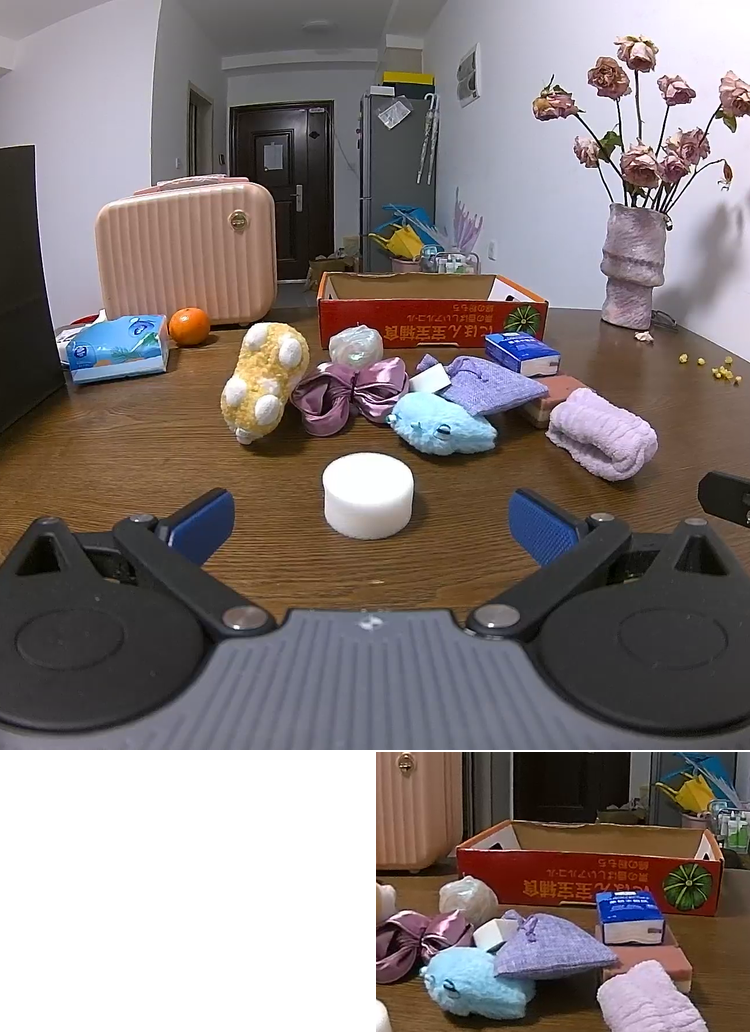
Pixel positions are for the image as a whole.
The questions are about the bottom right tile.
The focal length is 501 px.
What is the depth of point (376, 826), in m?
0.690
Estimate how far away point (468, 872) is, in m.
0.595
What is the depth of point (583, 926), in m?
0.552
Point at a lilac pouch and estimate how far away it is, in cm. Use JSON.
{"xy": [550, 952], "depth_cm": 37.4}
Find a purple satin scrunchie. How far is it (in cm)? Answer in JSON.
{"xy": [410, 943], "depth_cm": 42.5}
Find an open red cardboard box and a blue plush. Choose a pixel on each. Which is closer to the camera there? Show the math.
Open red cardboard box: at (591, 865), depth: about 58.2 cm
Blue plush: at (474, 981), depth: about 34.8 cm
Compare the depths: 34.8 < 58.2
Closer: blue plush
